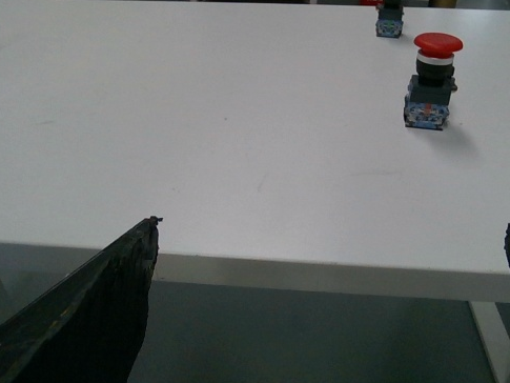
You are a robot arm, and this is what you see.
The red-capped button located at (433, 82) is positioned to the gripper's right.
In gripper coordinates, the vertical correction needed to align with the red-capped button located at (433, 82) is 65 mm down.
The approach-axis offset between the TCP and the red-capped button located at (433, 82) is 250 mm.
